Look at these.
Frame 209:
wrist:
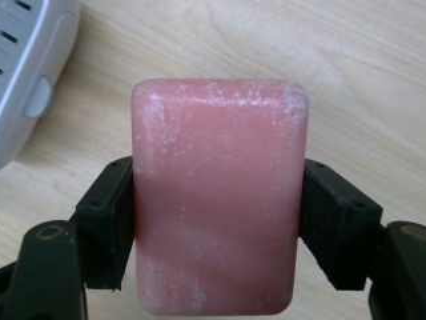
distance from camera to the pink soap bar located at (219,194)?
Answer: 80 mm.
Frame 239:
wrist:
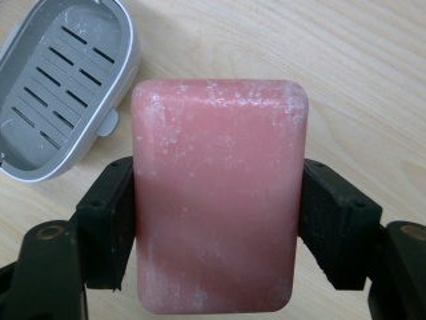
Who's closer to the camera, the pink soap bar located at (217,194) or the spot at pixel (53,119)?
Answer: The pink soap bar located at (217,194).
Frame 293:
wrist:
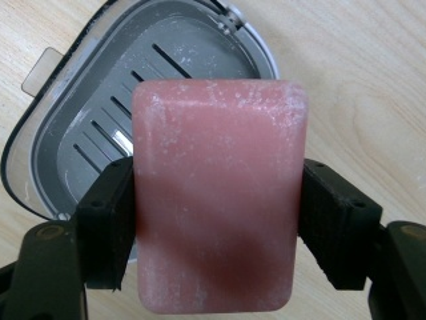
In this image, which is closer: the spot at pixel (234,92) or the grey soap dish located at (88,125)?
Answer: The spot at pixel (234,92).
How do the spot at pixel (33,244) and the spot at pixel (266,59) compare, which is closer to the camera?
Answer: The spot at pixel (33,244).
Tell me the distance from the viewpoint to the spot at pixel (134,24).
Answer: 130 mm.
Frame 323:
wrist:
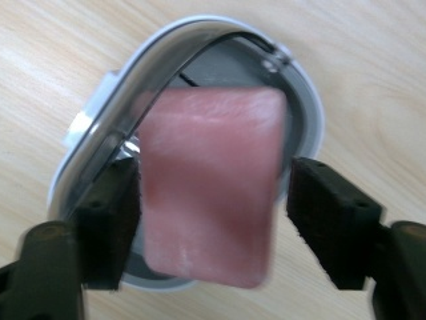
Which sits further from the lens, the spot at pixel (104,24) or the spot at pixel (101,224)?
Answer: The spot at pixel (104,24).
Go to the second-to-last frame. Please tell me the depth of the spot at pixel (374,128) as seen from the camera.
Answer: 182 mm.
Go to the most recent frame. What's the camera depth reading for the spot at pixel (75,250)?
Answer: 60 mm.
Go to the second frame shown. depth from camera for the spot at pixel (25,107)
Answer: 189 mm.
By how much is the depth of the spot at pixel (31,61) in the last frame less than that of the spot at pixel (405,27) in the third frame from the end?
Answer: 75 mm.
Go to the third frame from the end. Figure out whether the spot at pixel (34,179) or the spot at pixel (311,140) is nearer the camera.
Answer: The spot at pixel (34,179).
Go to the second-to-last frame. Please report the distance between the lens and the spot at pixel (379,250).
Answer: 72 mm.
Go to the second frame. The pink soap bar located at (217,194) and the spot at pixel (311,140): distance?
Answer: 166 mm.
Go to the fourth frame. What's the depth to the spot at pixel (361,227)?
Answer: 73 mm.
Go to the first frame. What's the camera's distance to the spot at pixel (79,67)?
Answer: 167 mm.
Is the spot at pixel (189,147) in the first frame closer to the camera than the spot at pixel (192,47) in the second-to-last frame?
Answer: Yes.
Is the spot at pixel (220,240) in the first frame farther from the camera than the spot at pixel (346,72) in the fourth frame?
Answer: No.
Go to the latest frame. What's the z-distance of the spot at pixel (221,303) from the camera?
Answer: 204 mm.
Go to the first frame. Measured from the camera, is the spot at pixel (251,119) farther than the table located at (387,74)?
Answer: No.
